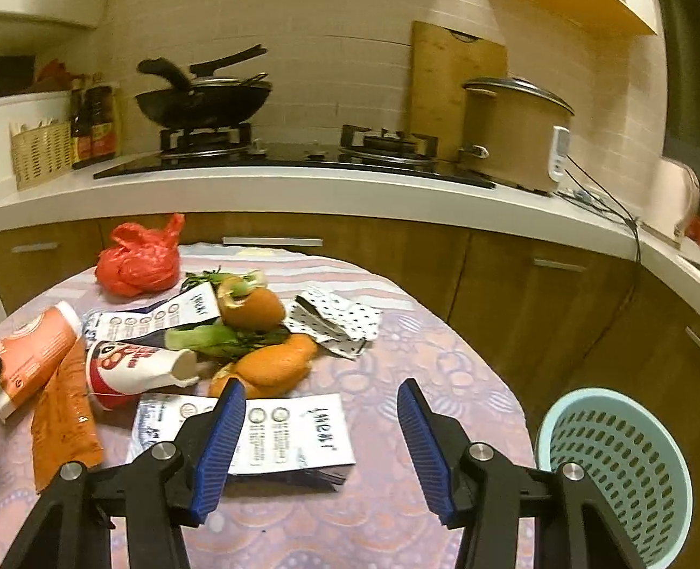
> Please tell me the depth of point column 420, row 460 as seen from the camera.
3.3 inches
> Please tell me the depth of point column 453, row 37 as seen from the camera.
30.3 inches
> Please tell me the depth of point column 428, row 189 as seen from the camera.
17.2 inches
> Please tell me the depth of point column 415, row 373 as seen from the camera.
10.8 inches
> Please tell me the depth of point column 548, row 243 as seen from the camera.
19.6 inches
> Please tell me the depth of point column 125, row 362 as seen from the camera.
6.5 inches
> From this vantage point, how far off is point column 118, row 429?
7.1 inches
